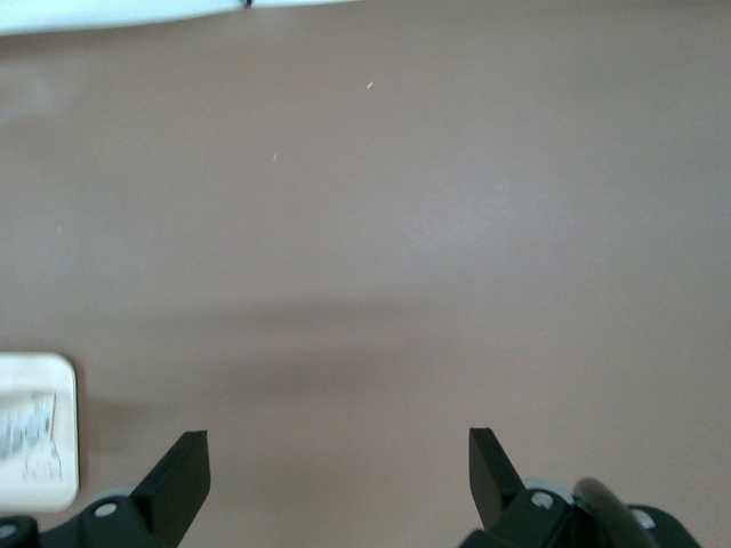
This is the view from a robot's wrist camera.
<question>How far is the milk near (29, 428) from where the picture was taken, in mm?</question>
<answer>626</answer>
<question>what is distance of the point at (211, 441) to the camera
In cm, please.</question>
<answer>61.4</answer>
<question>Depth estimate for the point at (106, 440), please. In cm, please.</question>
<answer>62.6</answer>
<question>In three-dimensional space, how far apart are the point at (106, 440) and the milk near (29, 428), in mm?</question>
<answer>112</answer>
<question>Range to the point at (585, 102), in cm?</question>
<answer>55.8</answer>
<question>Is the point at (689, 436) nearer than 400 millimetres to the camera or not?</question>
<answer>no</answer>
